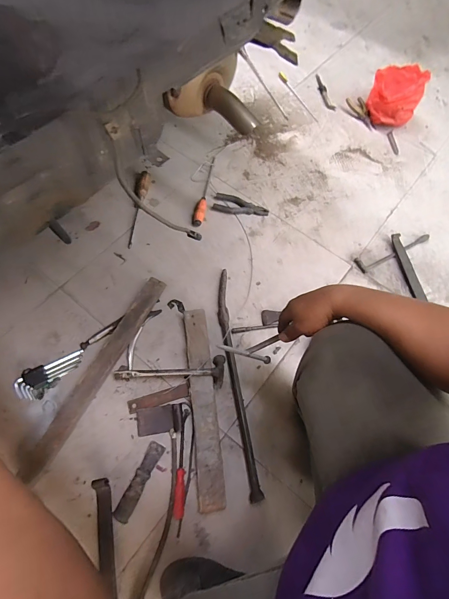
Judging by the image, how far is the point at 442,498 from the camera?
0.211 meters

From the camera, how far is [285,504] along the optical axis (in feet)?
2.172

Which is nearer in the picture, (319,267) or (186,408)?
(186,408)

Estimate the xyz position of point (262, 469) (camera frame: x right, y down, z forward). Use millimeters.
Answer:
(88, 386, 693)

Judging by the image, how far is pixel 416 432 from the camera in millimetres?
363

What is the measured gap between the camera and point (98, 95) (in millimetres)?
446

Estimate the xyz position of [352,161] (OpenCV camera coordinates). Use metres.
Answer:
(0.443, -0.474, 1.069)

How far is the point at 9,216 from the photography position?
0.467 m

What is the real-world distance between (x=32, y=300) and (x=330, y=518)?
0.859 metres

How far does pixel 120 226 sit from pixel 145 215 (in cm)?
8.1

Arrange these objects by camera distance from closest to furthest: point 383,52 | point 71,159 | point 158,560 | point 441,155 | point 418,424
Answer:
point 418,424
point 71,159
point 158,560
point 441,155
point 383,52

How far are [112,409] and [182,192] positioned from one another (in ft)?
2.227

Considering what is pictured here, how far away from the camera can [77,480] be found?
682 mm

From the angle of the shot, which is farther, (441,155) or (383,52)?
(383,52)

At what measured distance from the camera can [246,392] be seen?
2.484 feet

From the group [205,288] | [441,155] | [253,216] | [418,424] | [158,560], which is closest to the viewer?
[418,424]

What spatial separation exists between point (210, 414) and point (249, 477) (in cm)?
16.1

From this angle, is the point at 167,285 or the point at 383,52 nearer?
the point at 167,285

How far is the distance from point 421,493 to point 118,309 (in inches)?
30.06

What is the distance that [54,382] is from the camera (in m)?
0.764

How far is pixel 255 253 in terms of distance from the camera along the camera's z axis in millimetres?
931

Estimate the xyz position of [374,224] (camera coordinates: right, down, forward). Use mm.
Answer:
(472, -233, 966)

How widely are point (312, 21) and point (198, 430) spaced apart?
1672 millimetres
